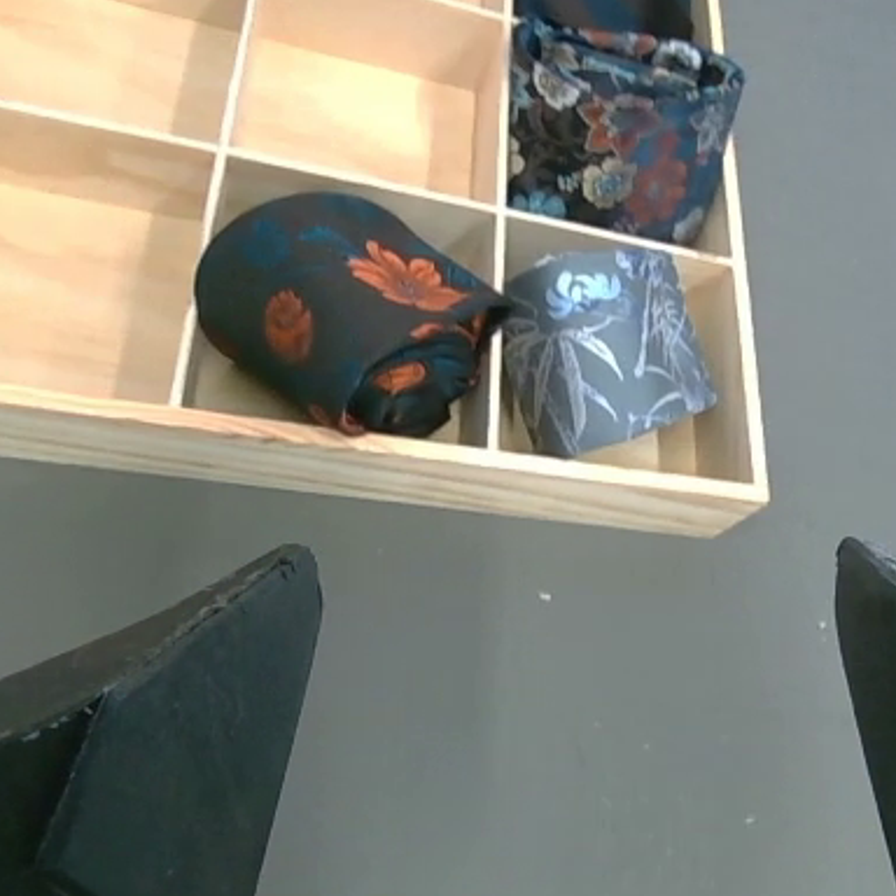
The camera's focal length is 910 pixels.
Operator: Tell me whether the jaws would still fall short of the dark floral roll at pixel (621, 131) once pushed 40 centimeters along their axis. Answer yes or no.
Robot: No
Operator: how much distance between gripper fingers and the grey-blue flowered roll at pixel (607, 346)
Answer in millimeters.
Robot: 190
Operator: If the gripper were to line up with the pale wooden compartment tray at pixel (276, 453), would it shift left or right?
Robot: left
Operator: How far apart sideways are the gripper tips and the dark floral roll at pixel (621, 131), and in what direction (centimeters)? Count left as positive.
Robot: -1.9
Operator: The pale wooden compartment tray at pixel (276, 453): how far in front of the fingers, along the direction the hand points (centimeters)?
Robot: 11.9
